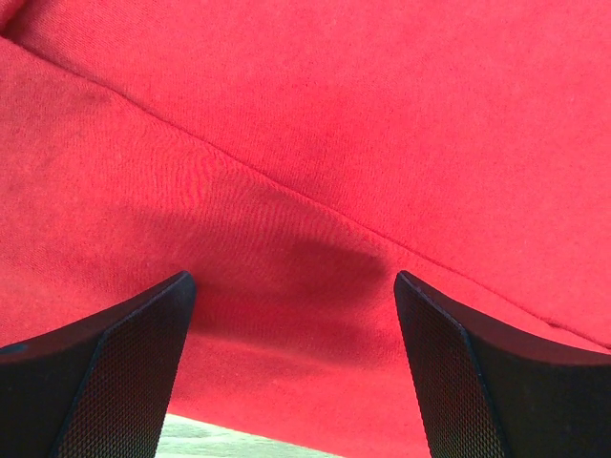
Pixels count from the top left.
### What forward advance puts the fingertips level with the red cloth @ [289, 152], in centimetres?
Approx. 3.5cm.

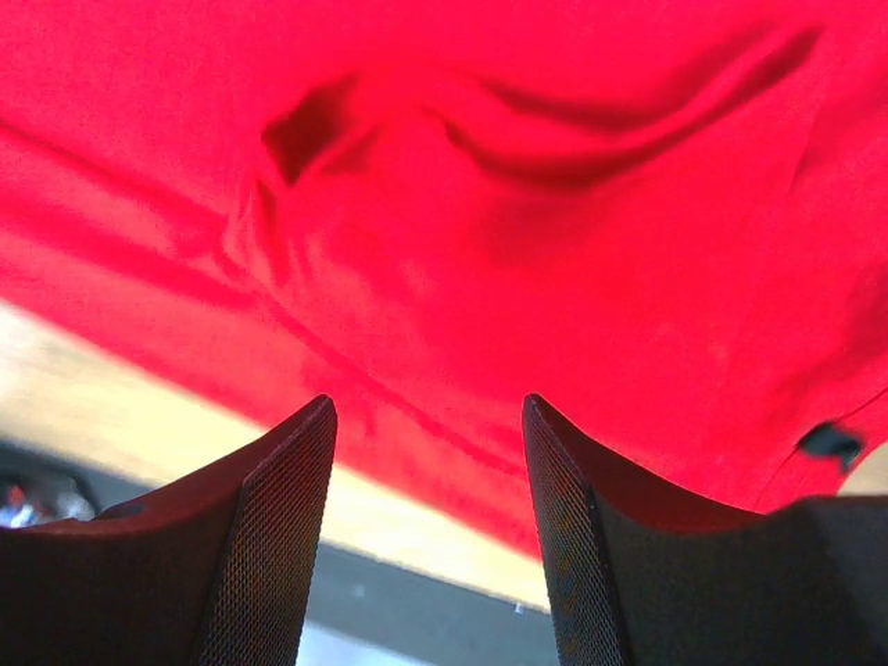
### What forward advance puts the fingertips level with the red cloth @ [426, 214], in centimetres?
Approx. 6.2cm.

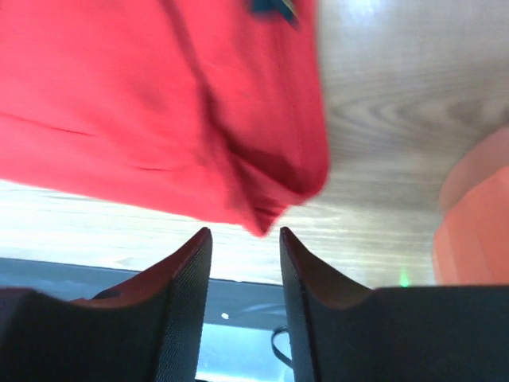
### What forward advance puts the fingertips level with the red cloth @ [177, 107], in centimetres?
Approx. 3.8cm.

